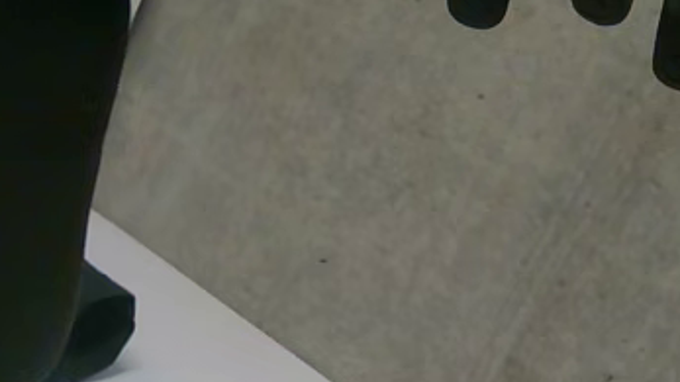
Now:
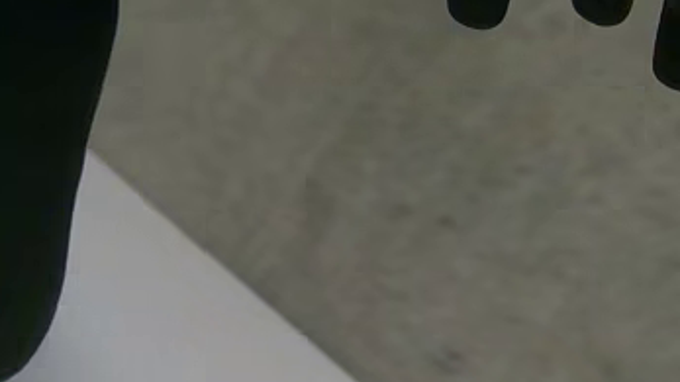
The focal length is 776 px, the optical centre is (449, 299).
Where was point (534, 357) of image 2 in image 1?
out of view
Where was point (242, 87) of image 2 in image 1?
[433, 276]
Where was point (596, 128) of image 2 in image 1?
out of view
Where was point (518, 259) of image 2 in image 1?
out of view
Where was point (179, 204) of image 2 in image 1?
out of view
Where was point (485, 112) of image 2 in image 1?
out of view
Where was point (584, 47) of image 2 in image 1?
out of view
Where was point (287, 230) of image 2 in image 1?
out of view
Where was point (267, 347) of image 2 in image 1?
out of view
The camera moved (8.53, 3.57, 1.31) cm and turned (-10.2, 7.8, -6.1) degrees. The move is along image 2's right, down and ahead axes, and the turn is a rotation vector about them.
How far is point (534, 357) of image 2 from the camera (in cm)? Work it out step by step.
Match in image 1: out of view, so can't triangulate
Depth ≈ 66.4 cm
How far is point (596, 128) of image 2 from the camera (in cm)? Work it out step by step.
Match in image 1: out of view, so can't triangulate
Depth ≈ 62.9 cm
